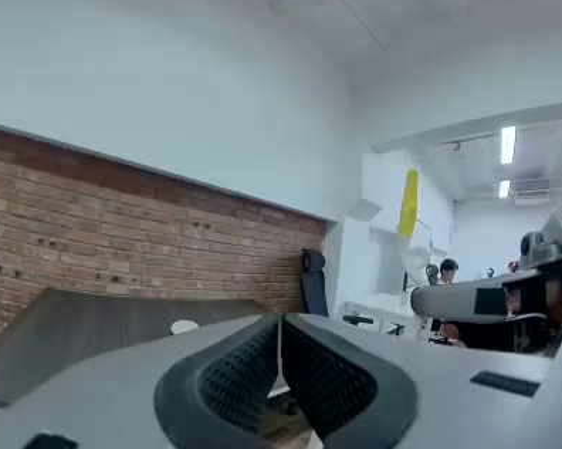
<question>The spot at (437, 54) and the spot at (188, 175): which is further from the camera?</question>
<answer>spot at (437, 54)</answer>
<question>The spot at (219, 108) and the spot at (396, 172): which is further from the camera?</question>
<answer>spot at (396, 172)</answer>
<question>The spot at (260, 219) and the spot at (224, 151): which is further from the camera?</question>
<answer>spot at (260, 219)</answer>
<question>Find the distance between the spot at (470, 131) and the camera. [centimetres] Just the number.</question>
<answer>119.7</answer>
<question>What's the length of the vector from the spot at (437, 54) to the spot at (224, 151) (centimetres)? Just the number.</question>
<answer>199.1</answer>
